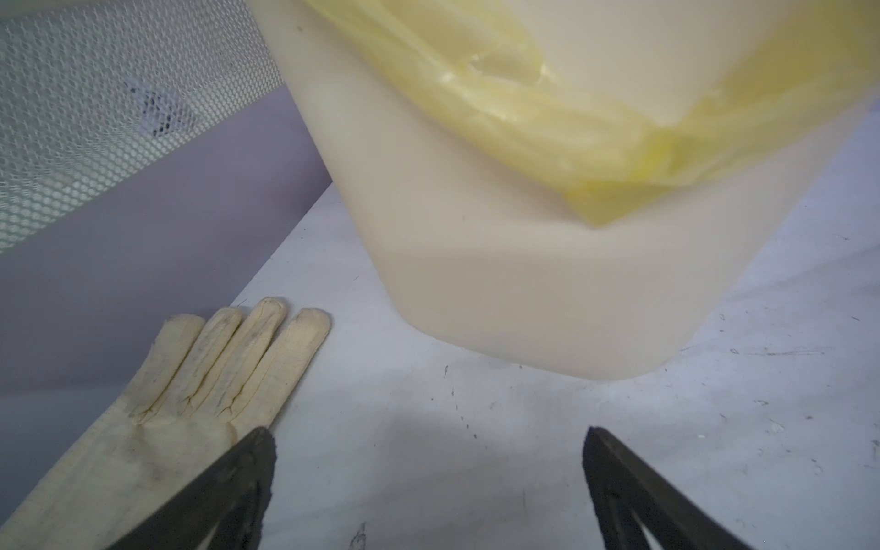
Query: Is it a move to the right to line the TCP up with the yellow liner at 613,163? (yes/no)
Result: Yes
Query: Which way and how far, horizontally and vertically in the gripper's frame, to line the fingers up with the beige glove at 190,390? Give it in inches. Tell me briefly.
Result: Go 6.2 inches left and 2.7 inches down.
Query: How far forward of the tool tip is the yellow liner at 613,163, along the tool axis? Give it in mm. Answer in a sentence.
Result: Along the tool axis, the yellow liner at 613,163 sits beyond the tool tip by 10 millimeters.
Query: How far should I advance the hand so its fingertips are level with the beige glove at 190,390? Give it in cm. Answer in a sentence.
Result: For the fingertips to be even with the beige glove at 190,390, the arm must advance 9.1 centimeters.
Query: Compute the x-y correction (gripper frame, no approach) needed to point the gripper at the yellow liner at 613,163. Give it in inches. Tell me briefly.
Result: You'd move 1.6 inches right and 3.0 inches up.
